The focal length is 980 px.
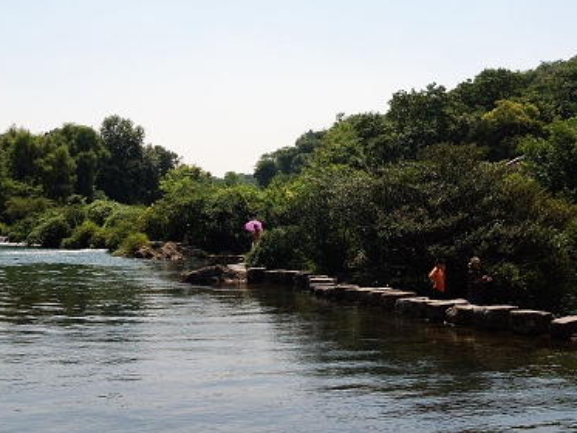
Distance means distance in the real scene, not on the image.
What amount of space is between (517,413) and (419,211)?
1091cm

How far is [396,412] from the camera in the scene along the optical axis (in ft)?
33.0

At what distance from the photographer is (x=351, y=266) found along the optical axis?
25.5 meters

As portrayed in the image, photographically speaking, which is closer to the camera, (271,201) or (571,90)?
(271,201)

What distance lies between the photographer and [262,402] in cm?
1067

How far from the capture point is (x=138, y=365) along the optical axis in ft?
43.9

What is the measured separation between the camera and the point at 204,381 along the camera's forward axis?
12.1 m

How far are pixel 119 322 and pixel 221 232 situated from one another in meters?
26.8

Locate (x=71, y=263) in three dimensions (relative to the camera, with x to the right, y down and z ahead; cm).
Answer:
(-905, 197, 4108)

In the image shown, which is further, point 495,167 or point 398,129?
point 398,129

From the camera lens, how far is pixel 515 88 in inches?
2447

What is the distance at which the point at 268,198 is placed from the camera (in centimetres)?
4417

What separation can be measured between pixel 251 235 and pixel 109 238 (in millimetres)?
15122

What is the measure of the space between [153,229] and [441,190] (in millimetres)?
31825

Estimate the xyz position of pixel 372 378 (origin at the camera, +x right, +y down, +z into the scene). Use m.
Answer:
(1.04, 2.00, 12.14)

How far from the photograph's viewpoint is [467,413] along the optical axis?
995 cm

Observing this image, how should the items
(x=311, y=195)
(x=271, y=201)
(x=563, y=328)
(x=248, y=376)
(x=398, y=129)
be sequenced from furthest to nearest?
(x=398, y=129) > (x=271, y=201) > (x=311, y=195) > (x=563, y=328) > (x=248, y=376)

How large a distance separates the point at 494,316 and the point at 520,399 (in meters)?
5.87

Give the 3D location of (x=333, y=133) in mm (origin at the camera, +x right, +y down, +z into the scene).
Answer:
(3228, -5944, 70025)

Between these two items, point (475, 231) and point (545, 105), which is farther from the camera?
point (545, 105)

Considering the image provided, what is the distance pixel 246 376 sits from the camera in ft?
40.7

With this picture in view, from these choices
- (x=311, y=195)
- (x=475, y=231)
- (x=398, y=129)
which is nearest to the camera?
(x=475, y=231)

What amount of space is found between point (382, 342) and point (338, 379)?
3390 millimetres
